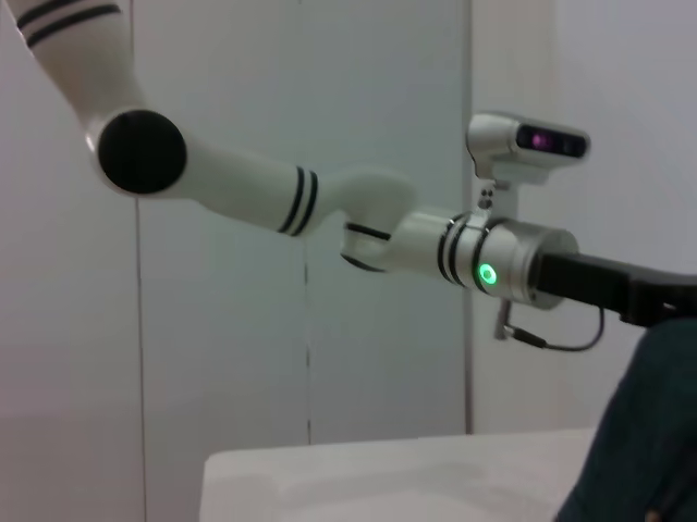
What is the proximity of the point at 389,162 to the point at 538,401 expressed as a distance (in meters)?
0.492

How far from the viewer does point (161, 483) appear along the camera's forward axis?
1263 millimetres

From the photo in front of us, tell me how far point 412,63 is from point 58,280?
759 millimetres

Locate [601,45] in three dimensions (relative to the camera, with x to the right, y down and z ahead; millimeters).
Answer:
(325, -289, 881)

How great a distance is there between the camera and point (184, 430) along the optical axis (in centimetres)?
125.5

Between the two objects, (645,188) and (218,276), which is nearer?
(645,188)

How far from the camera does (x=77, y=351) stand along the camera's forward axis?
4.065 ft

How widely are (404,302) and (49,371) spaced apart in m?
0.677

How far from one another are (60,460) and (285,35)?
893mm

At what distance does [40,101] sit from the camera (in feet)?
3.893

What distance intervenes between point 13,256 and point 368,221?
3.039 ft

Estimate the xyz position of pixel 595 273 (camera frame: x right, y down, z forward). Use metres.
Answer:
(0.142, 0.006, 0.394)

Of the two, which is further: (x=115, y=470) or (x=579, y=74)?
(x=115, y=470)

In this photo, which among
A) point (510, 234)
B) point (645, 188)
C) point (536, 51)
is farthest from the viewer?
point (536, 51)

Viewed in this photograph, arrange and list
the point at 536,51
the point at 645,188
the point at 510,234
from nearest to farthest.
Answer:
the point at 510,234 < the point at 645,188 < the point at 536,51

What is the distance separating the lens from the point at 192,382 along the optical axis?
4.098 ft

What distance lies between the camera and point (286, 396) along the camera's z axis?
1266mm

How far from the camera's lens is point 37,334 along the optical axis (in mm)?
1230

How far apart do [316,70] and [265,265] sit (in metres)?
0.371

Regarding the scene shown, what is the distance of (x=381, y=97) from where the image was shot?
1.195 m

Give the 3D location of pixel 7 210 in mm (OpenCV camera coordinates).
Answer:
(-630, -96, 1202)

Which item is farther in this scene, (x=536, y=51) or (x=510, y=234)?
(x=536, y=51)

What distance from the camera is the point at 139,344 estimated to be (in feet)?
4.093
